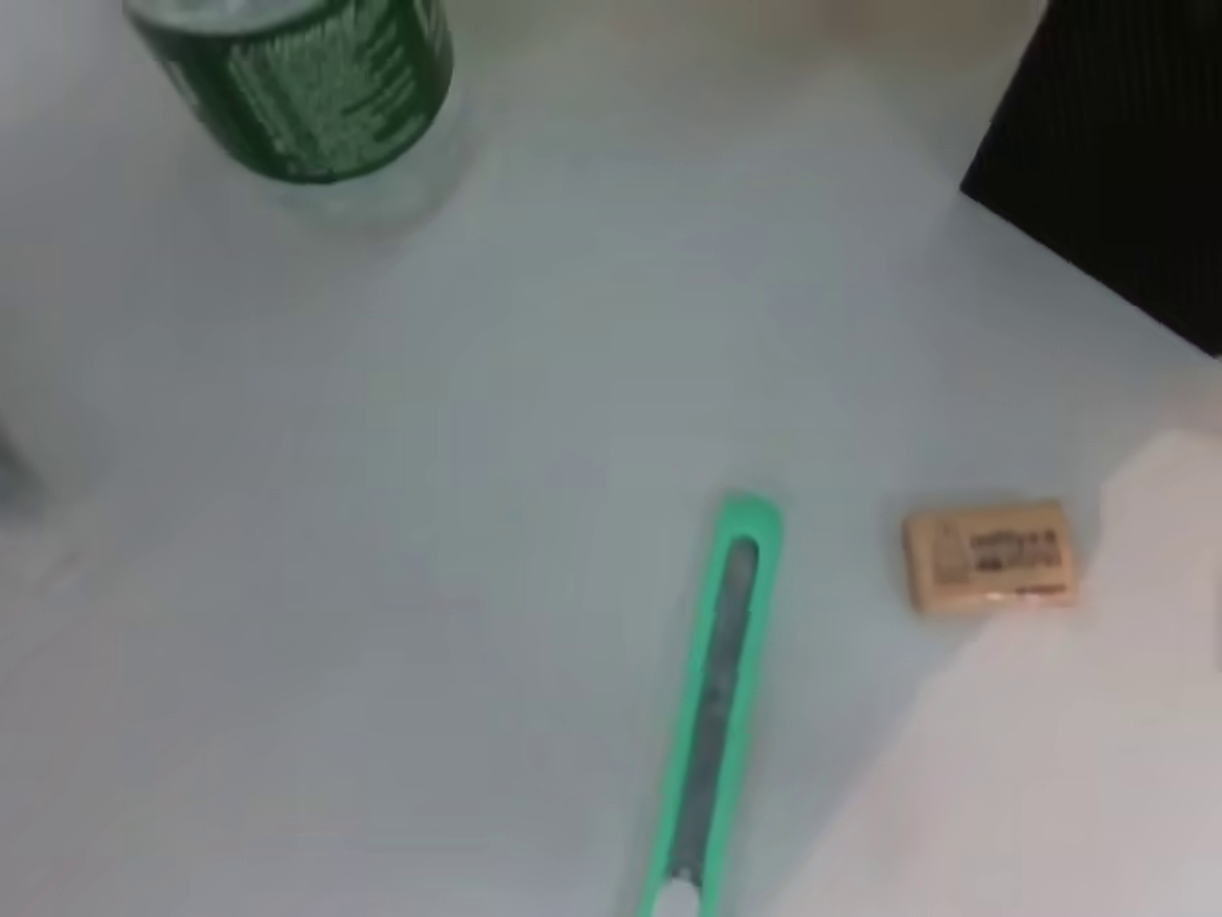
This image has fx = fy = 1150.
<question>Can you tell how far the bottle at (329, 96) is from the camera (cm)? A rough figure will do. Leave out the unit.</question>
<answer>23</answer>
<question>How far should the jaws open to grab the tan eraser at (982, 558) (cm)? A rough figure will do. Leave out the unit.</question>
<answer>2</answer>
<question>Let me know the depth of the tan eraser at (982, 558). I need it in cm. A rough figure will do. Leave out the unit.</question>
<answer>24</answer>
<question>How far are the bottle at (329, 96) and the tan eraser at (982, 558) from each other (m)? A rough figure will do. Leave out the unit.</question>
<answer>0.16</answer>
